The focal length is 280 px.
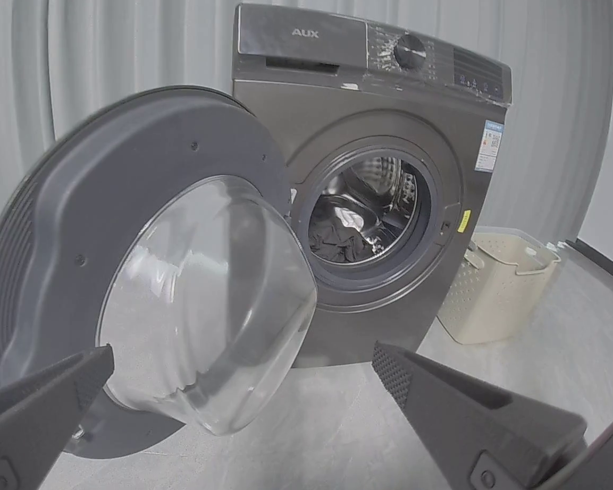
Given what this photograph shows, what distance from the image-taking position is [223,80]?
772 mm

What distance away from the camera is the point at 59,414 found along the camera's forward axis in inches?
2.08

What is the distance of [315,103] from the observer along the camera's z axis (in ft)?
1.394

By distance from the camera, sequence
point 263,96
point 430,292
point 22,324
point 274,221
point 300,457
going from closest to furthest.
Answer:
point 22,324, point 274,221, point 263,96, point 300,457, point 430,292

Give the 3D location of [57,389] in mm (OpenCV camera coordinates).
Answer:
(-66, 45, 53)

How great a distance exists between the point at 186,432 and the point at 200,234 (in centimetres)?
59.1

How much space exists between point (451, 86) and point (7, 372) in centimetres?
70.8

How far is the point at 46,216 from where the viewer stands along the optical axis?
0.117 meters

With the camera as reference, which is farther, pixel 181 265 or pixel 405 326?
pixel 405 326

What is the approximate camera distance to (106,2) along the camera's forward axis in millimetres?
512

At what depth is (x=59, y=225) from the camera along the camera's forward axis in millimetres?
120

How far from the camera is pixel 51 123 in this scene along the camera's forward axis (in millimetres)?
628

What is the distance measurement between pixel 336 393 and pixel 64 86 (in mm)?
1302

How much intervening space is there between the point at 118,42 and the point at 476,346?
5.455 feet

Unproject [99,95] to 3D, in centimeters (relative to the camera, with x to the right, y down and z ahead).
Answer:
(-67.6, -50.0, 66.2)

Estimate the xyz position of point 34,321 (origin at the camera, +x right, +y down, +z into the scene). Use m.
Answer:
(-0.167, 0.057, 0.119)

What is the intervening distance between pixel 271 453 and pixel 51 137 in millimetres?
1187

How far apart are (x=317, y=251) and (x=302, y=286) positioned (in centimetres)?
38.7

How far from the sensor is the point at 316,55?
37.7cm

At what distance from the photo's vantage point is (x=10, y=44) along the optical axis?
41.9 cm

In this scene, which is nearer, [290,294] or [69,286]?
[69,286]

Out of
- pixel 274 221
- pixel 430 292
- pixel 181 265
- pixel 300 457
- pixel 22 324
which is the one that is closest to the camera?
pixel 22 324

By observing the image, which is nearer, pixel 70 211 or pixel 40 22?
pixel 70 211
